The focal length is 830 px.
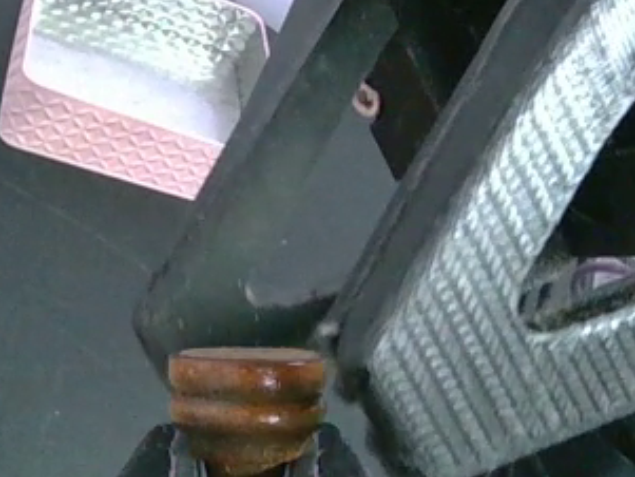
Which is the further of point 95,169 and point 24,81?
point 95,169

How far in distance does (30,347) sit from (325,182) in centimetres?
28.3

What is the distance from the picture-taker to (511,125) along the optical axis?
0.235 feet

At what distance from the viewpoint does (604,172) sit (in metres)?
0.132

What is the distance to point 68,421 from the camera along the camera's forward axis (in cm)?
38.8

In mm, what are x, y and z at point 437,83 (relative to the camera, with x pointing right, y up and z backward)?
(19, 25, -132)

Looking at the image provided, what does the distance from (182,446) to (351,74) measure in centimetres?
6.1

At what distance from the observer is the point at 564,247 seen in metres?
0.143

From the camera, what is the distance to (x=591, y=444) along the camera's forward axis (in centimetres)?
49.7

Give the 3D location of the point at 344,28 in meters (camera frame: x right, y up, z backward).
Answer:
(0.004, 0.030, -0.119)

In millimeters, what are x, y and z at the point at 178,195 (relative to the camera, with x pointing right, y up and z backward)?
(-90, 28, -525)

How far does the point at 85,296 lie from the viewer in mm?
438

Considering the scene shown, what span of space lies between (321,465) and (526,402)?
0.020m

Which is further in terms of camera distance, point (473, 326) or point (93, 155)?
point (93, 155)

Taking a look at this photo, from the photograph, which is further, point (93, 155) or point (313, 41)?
point (93, 155)

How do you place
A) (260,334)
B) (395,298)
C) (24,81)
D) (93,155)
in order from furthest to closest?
(93,155) > (24,81) > (260,334) > (395,298)

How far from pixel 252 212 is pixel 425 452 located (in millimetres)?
45

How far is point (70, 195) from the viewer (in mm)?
477

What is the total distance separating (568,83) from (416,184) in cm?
1.6

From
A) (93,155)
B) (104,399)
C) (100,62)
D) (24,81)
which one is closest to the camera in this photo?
(104,399)

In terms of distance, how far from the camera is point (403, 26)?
0.420 feet

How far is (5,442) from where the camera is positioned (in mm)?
364

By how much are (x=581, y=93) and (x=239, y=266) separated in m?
0.049
